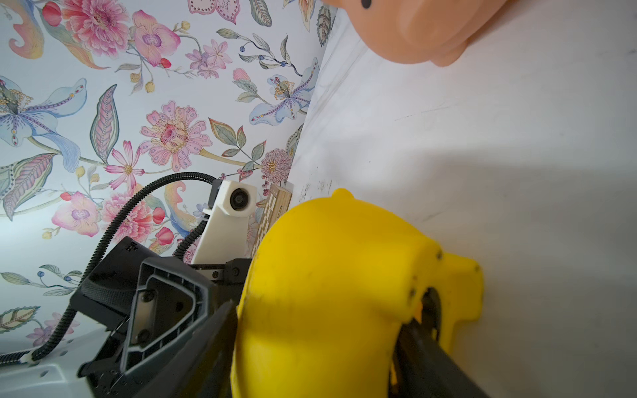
In the wrist view, the vertical jog that puts the tool tip in line with the piggy bank near [412, 31] is 10.6 cm up.
Measured along the approach axis, the fingertips are short of the piggy bank near [412, 31] by 7.8 cm.
Relative to the jaws, the side-to-side position of the piggy bank near [412, 31] is 5.3 cm to the right.
